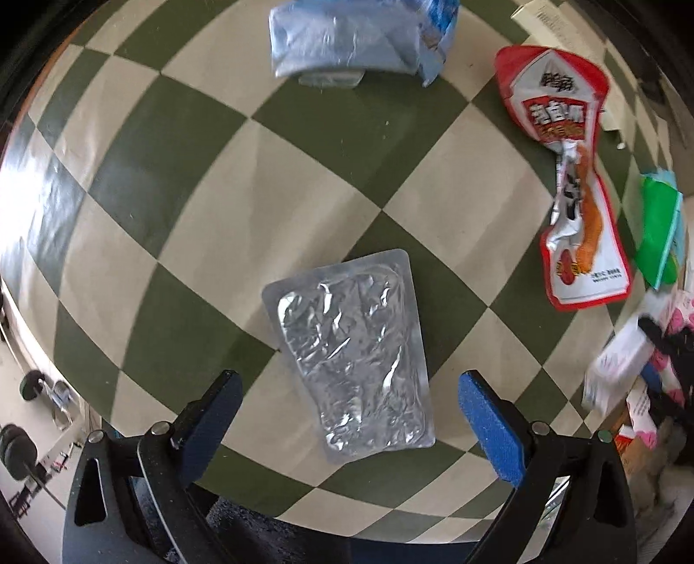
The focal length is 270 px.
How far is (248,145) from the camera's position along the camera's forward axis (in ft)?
0.38

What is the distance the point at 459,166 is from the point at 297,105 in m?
0.10

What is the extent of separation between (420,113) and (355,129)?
40 mm

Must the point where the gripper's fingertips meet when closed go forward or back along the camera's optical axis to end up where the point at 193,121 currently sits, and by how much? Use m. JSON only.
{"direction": "back", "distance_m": 0.026}

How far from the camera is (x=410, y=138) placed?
12.2 centimetres

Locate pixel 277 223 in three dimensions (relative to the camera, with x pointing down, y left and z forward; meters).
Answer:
(-0.037, 0.036, 0.127)

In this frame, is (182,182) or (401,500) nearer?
(182,182)

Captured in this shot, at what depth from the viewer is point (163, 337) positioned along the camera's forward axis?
0.13 m

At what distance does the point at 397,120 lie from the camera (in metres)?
0.12

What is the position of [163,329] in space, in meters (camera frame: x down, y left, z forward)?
(0.020, 0.113, 0.131)

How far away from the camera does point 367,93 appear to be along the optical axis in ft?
0.37

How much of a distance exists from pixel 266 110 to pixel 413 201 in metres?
0.09

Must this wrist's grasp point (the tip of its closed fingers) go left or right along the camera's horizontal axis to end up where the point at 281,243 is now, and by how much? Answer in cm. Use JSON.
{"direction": "left", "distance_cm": 3.4}

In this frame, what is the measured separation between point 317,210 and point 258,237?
33 mm

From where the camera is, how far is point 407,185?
12.9cm

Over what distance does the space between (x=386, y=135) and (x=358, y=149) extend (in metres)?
0.02

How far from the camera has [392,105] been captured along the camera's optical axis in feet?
0.38

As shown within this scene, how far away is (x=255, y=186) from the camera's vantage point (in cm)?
12.1

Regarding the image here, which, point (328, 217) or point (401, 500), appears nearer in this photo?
point (328, 217)

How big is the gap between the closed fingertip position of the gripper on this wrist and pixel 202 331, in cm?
8.5

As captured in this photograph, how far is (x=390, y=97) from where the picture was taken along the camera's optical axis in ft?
0.38

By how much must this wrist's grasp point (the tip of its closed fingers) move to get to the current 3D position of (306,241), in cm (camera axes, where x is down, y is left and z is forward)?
(-6.3, 2.1, 0.0)

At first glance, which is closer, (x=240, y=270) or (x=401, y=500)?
(x=240, y=270)

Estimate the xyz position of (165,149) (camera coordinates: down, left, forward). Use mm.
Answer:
(-84, 105, 106)

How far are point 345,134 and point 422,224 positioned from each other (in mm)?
63
